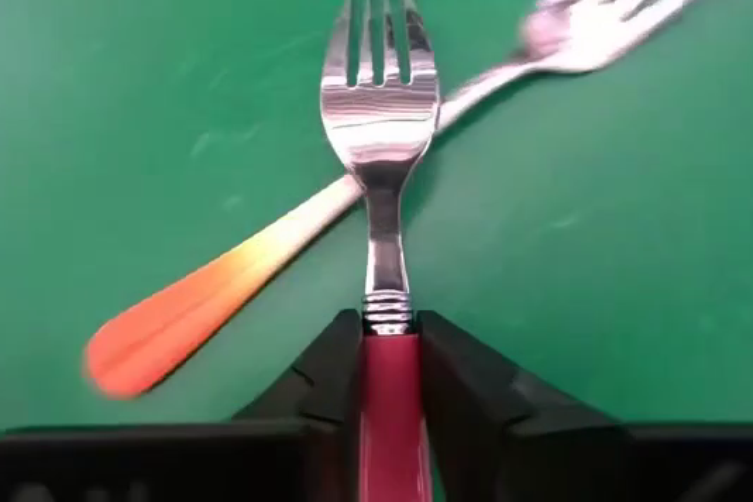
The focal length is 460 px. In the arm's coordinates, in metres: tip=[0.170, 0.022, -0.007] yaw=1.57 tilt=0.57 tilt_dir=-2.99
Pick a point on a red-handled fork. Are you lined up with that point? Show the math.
Red-handled fork: pixel (384, 206)
Going straight down, the gripper lands at: (390, 332)
Offset right in the image ≈ -0.001 m
Offset up in the image ≈ 0.028 m
Image right, in the arm's axes = (cos(yaw), sin(yaw)) = (cos(1.57), sin(1.57)) = (0.001, 1.000)
Image up, in the arm's axes = (-sin(yaw), cos(yaw)) = (-1.000, 0.001)
Move = offset right × image right + offset up × image up = -0.001 × (0.001, 1.000) + 0.028 × (-1.000, 0.001) = (-0.028, -0.001) m
Goal = tip + move = (0.170, 0.022) + (-0.028, -0.001) = (0.142, 0.021) m
Distance to move = √((-0.028)² + (-0.001)²) = 0.028 m
Lined up (within 0.02 m)? 0.028 ≥ 0.02, so no
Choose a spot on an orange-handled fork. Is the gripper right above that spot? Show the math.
Orange-handled fork: pixel (224, 284)
Going straight down, the gripper lands at: (390, 332)
Offset right in the image ≈ -0.042 m
Offset up in the image ≈ 0.013 m
Image right, in the arm's axes = (cos(yaw), sin(yaw)) = (cos(1.57), sin(1.57)) = (0.001, 1.000)
Image up, in the arm's axes = (-sin(yaw), cos(yaw)) = (-1.000, 0.001)
Move = offset right × image right + offset up × image up = -0.042 × (0.001, 1.000) + 0.013 × (-1.000, 0.001) = (-0.013, -0.042) m
Goal = tip + move = (0.170, 0.022) + (-0.013, -0.042) = (0.157, -0.020) m
Distance to move = √((-0.013)² + (-0.042)²) = 0.044 m
Lined up (within 0.02 m)? 0.044 ≥ 0.02, so no
